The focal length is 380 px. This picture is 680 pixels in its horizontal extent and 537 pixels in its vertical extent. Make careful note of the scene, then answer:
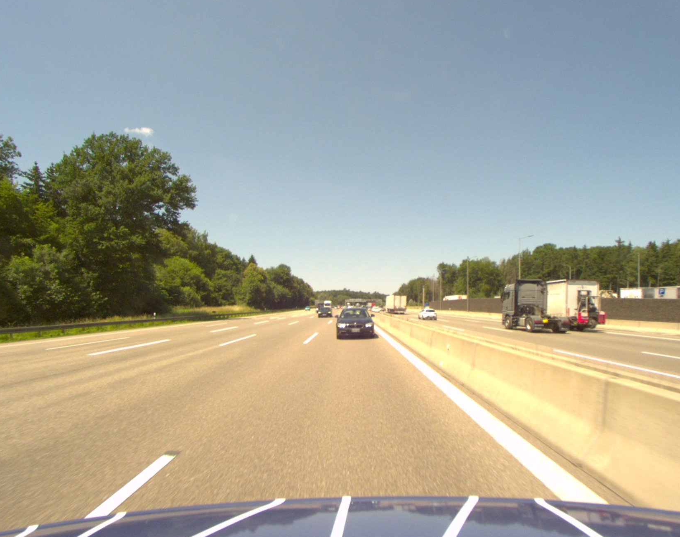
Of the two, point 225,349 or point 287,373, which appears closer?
point 287,373

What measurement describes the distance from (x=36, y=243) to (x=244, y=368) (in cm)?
4378

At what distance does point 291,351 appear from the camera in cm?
1387

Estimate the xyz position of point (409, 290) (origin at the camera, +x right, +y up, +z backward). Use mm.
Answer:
(13684, -4529, -73145)

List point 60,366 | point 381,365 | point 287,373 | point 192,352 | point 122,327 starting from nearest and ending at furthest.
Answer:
point 287,373, point 381,365, point 60,366, point 192,352, point 122,327

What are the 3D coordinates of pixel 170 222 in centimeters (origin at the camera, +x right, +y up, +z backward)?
(-2394, 625, -5468)

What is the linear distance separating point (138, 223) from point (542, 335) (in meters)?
44.3

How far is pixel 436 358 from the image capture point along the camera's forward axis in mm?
9265

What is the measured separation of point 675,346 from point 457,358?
59.2ft

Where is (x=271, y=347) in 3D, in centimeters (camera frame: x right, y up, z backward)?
(-282, -328, -1516)

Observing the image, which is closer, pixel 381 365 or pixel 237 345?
pixel 381 365

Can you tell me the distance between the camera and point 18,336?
25.9 metres

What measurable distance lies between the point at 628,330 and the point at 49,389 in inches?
1457

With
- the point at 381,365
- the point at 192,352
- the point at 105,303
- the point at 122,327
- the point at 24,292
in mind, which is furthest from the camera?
the point at 105,303

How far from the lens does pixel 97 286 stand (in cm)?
4646

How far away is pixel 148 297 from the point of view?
59.3m

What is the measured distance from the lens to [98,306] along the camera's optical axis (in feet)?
146

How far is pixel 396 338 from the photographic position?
16.8 m

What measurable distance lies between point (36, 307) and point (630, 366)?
153 feet

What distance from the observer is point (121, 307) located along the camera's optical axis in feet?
160

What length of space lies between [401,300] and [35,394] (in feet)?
223

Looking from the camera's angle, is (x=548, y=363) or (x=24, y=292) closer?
(x=548, y=363)

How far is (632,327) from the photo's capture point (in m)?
29.8
